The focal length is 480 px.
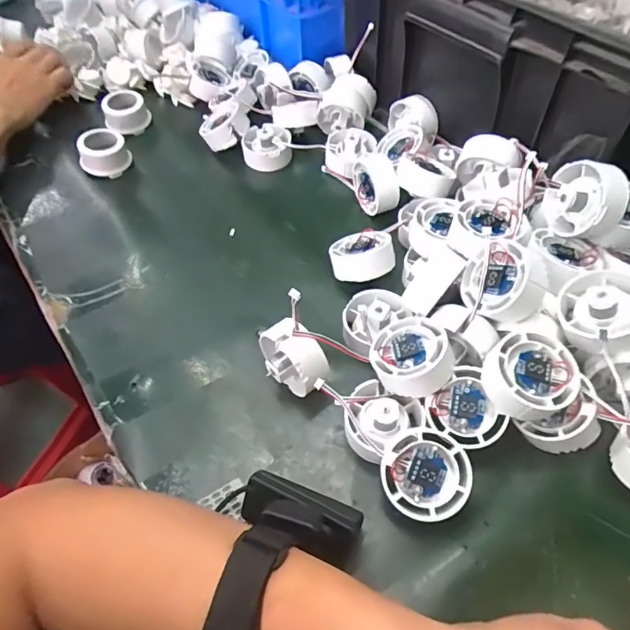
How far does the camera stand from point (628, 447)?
294mm

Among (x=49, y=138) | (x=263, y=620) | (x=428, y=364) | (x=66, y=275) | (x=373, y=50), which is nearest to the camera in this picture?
(x=263, y=620)

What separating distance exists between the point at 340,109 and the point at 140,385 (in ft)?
1.193

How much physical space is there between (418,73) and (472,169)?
13.5cm

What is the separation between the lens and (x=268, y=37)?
0.608 metres

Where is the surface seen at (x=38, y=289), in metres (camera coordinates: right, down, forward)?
(-0.251, -0.023, 0.432)

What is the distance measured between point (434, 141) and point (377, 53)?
0.122 meters

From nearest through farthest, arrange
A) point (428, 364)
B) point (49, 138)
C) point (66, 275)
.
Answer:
point (428, 364)
point (66, 275)
point (49, 138)

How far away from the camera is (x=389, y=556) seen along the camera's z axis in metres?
0.294

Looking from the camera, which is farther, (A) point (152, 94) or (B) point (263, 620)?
(A) point (152, 94)

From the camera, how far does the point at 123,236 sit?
1.682 feet

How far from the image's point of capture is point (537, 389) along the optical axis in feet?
0.975

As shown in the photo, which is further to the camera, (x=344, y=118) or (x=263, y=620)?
(x=344, y=118)

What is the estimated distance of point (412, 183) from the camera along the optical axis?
45.2 cm

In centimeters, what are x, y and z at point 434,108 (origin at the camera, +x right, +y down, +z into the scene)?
(12.8, -22.2, 51.1)

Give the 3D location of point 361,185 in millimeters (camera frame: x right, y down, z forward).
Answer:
(46, -129, 474)

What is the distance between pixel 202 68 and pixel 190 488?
513 mm

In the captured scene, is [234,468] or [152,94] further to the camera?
[152,94]

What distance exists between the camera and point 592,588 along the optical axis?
280 millimetres

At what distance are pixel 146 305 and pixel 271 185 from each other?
20.5 cm

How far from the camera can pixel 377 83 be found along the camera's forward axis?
538 millimetres

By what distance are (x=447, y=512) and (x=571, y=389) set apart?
10.9cm

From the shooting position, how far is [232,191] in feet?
1.725
